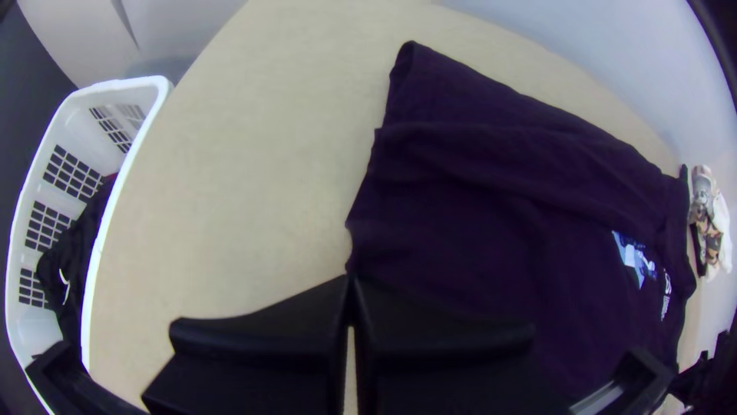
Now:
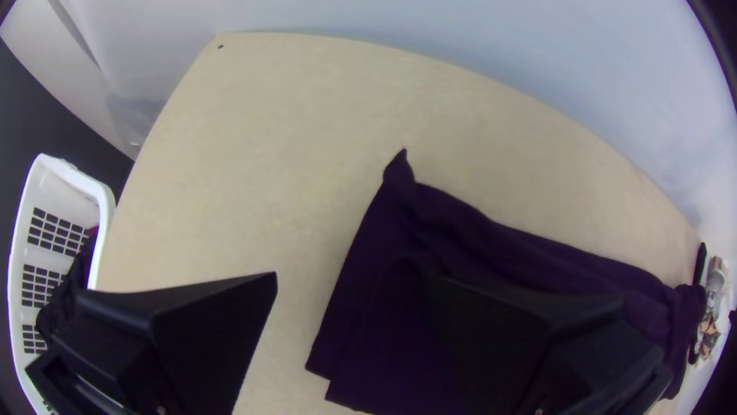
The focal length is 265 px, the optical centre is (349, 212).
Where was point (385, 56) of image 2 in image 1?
out of view
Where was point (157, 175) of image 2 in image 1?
[227, 53]
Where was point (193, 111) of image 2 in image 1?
[255, 22]
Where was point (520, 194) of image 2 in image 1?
[490, 61]
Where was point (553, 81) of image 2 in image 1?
[506, 13]
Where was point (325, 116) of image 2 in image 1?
[355, 20]
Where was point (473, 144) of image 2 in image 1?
[452, 36]
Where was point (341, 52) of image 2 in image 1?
out of view
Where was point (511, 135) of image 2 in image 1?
[478, 36]
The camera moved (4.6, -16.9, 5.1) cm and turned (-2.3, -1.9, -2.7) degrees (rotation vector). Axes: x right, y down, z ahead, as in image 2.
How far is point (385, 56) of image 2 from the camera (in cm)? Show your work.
In image 1: out of view, so can't triangulate
Estimated depth ~ 22.1 cm
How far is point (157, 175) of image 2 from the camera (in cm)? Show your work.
In image 1: (227, 53)
Lens distortion: too large to triangulate
Estimated depth ~ 19.0 cm
